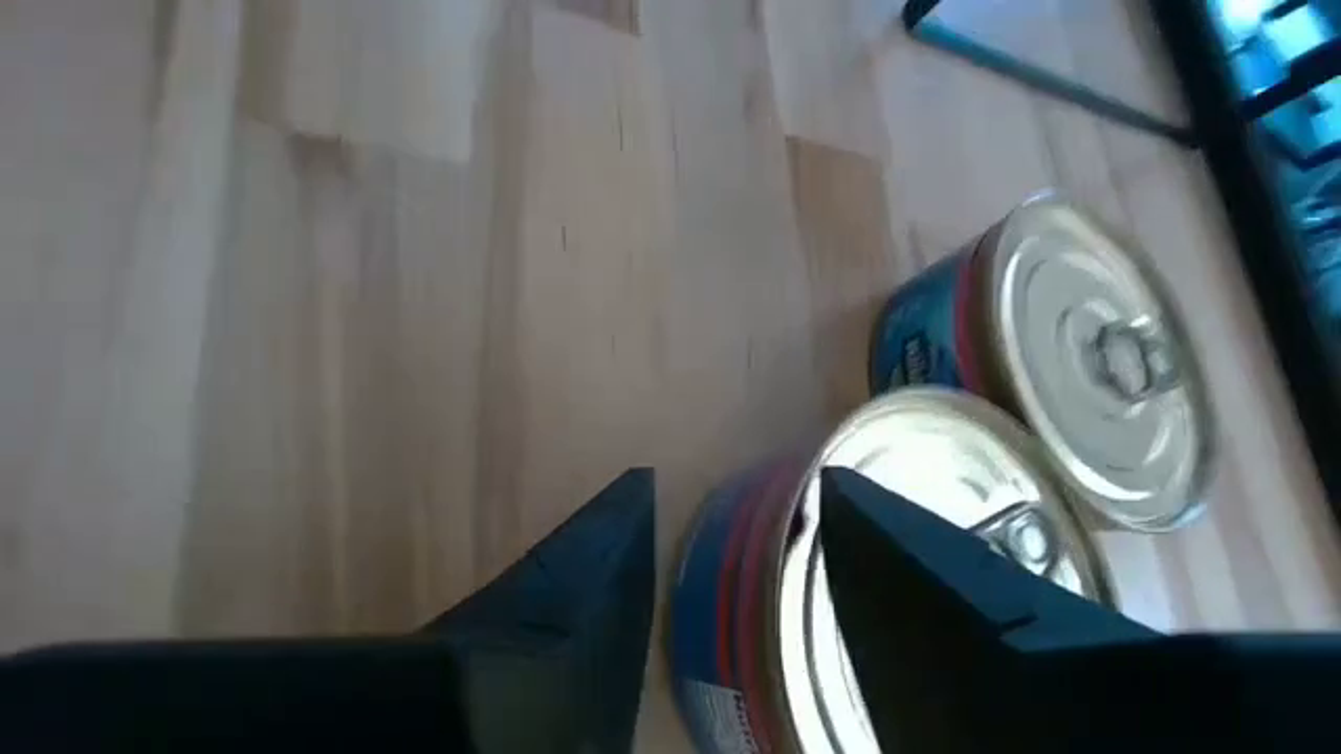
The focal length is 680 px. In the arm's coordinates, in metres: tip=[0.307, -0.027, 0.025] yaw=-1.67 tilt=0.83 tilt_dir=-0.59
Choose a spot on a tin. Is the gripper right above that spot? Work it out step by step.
Tin: pixel (1036, 323)
Where the gripper would land: (650, 523)
Gap right in the image ≈ 0.077 m
Gap up in the image ≈ 0.045 m
Image right, in the arm's axes = (cos(yaw), sin(yaw)) = (cos(-1.67), sin(-1.67)) = (-0.099, -0.995)
Image up, in the arm's axes = (-sin(yaw), cos(yaw)) = (0.995, -0.099)
Move = gap right × image right + gap up × image up = 0.077 × (-0.099, -0.995) + 0.045 × (0.995, -0.099) = (0.037, -0.081) m
Target = tip + move = (0.307, -0.027) + (0.037, -0.081) = (0.344, -0.108) m
Length of the move = √(0.037² + (-0.081)²) = 0.089 m
Lined up (within 0.02 m)? 0.089 ≥ 0.02, so no
